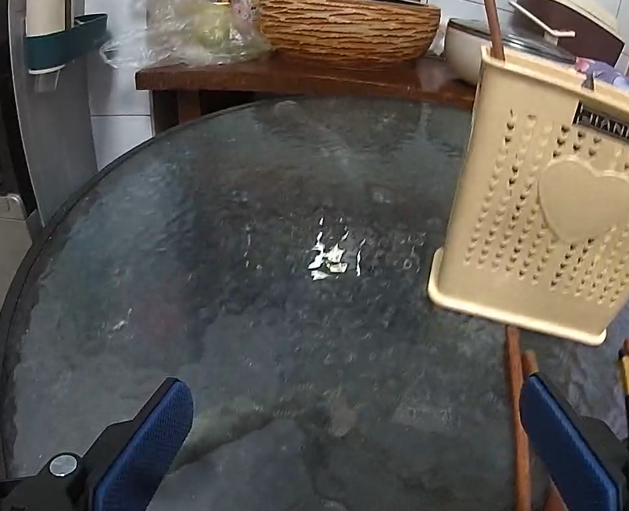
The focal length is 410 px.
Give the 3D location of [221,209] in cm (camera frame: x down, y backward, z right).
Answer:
(-3.8, -33.4, -7.7)

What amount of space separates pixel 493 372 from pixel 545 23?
0.919m

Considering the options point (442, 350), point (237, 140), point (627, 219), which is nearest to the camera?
point (627, 219)

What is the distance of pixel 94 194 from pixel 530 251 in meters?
0.360

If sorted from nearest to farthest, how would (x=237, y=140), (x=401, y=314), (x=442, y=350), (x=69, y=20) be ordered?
(x=442, y=350), (x=401, y=314), (x=237, y=140), (x=69, y=20)

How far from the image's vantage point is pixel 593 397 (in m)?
0.197

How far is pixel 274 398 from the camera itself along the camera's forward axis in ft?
0.656

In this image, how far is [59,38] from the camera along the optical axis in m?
0.523

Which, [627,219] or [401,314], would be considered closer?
[627,219]

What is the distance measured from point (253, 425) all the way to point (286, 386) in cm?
2.9

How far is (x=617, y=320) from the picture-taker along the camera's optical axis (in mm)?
250

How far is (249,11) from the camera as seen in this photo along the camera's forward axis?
2.722 feet

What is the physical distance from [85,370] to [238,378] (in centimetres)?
9.1

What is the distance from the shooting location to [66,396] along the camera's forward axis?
0.186 m

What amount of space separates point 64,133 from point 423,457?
884 mm

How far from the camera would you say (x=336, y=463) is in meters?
0.173

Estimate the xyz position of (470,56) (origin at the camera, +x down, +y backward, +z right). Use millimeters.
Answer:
(-383, -677, 288)

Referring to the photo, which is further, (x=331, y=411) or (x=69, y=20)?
(x=69, y=20)

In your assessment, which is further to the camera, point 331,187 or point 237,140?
point 237,140

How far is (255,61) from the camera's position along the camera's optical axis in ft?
2.422

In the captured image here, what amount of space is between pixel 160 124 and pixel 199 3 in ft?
0.916

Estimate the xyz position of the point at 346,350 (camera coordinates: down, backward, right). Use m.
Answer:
(0.054, -0.227, 0.018)

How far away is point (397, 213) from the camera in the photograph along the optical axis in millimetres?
343
